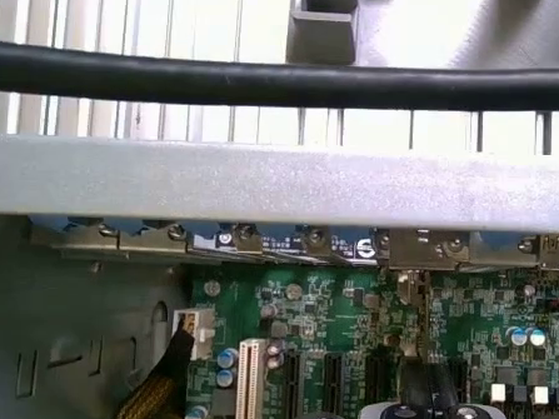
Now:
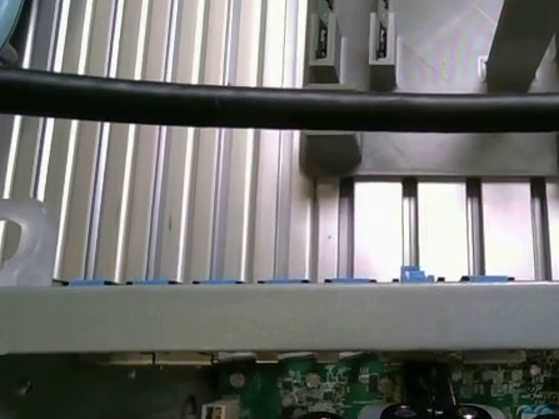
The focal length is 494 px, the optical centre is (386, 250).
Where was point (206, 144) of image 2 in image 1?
[181, 29]
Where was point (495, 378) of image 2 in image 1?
[486, 297]
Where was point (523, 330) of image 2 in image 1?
[557, 213]
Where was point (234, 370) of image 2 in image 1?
[209, 278]
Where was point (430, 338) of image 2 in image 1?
[449, 215]
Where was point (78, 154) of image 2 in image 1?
[29, 30]
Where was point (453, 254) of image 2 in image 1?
hidden
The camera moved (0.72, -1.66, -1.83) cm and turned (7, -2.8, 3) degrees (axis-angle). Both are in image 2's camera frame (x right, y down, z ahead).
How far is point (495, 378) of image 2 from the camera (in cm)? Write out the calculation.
In image 1: (486, 297)
Lens distortion: small
With the camera's turn undone = (486, 297) rotated by (-7, 2.8, -3) degrees = (518, 354)
Disparity in y = 354 - 378 = -24 px
Pixels from centre = 354 - 250 = 104 px
Depth = (focal length × move down - pixels from centre × move ahead) / disparity = (494 × (-1.66) - 104 × (-1.83)) / (-24) = (-820.04 - (-190.32)) / (-24) = -629.72 / (-24) = 26.2 cm
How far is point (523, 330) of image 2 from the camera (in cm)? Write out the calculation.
In image 1: (557, 213)
Lens distortion: small
With the camera's turn undone = (557, 213) rotated by (-7, 2.8, -3) degrees = (583, 264)
Disparity in y = 264 - 330 = -66 px
Pixels from centre = 264 - 250 = 14 px
Depth = (focal length × move down - pixels from centre × move ahead) / disparity = (494 × (-1.66) - 14 × (-1.83)) / (-66) = (-820.04 - (-25.62)) / (-66) = -794.42 / (-66) = 12.0 cm
